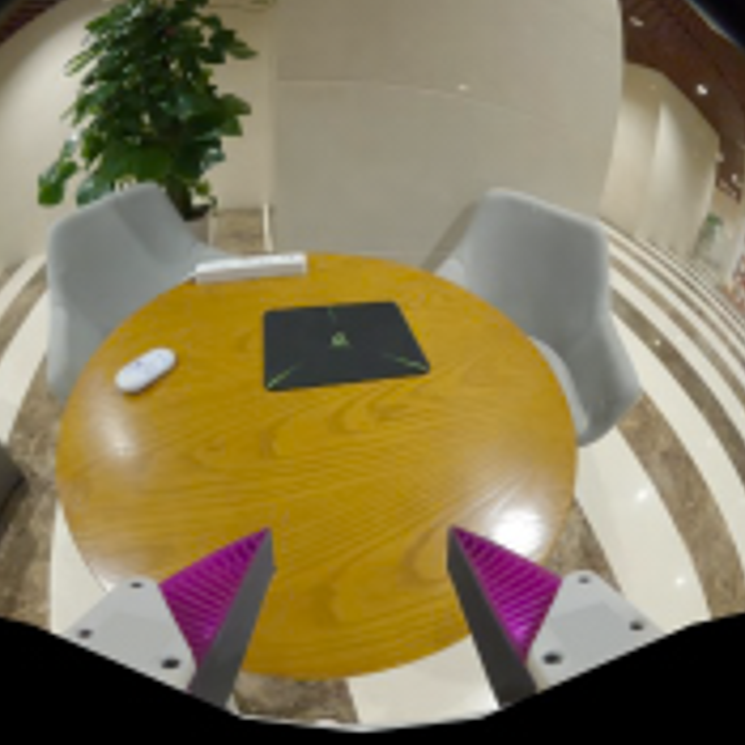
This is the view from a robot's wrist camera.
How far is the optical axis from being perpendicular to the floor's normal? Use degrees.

41°

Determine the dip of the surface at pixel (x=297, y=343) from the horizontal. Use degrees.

1°

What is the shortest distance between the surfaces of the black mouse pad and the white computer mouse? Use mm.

145 millimeters

